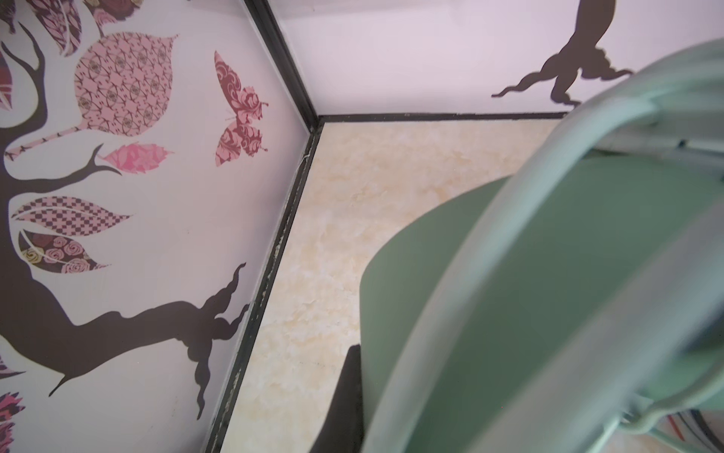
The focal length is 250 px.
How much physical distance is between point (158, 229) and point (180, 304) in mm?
120

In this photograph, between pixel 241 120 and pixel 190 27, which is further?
pixel 241 120

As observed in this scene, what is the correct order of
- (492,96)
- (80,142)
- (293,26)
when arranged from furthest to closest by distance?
(492,96) → (293,26) → (80,142)

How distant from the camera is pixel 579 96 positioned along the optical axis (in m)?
0.541

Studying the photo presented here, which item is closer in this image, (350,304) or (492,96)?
(350,304)

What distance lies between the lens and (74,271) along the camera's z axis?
0.275 meters

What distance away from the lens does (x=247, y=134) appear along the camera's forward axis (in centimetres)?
50.5

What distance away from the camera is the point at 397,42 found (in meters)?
0.517

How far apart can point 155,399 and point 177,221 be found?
0.807ft

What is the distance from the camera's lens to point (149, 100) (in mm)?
331

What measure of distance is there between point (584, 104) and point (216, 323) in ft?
1.844

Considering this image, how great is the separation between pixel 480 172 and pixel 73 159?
60.3cm

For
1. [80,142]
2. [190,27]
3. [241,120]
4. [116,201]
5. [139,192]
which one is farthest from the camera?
[241,120]

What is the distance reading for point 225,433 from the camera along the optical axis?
0.418 meters

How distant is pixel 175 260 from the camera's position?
0.384m

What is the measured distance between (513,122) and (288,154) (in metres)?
0.531

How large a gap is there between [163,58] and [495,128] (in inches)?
23.78

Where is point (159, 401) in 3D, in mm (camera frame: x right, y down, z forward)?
(-306, 258, 376)

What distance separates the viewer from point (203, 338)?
0.442 meters

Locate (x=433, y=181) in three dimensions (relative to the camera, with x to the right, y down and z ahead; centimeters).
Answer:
(14.4, -6.6, 53.5)

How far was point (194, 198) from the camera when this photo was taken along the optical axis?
0.407m

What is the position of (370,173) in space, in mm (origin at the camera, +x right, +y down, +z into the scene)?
(10, -88, 576)

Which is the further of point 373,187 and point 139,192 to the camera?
point 373,187
